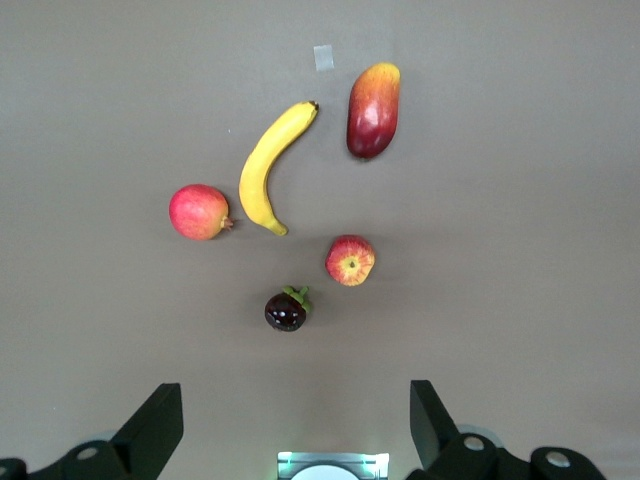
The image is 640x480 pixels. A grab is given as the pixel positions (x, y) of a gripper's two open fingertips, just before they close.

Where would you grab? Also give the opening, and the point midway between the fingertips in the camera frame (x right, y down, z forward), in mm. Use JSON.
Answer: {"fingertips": [[318, 259], [380, 253]], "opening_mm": 88, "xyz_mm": [37, 18, 552]}

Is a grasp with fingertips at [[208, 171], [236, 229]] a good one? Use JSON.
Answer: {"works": false, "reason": "slips"}

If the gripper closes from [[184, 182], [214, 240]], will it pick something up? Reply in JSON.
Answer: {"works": true}

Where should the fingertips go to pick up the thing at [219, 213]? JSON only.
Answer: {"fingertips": [[182, 182], [216, 240]]}

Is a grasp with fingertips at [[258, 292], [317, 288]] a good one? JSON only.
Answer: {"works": false, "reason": "slips"}

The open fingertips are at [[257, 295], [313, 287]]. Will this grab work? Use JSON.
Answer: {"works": false, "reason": "slips"}

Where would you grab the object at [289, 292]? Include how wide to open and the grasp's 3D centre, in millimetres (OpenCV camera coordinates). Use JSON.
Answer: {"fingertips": [[261, 299], [314, 315]], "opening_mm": 85, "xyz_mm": [-53, 95, 588]}

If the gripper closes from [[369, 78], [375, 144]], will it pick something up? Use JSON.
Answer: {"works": false, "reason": "too_narrow"}

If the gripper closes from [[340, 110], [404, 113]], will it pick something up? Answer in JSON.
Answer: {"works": true}

